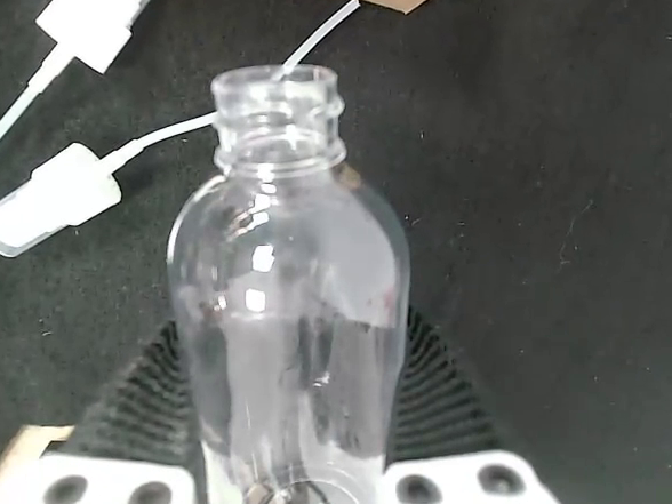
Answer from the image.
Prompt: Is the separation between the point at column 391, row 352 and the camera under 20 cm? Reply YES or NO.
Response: YES

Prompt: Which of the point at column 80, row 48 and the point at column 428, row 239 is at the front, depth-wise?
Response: point at column 80, row 48

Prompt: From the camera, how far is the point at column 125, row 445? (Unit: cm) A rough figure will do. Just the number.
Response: 9

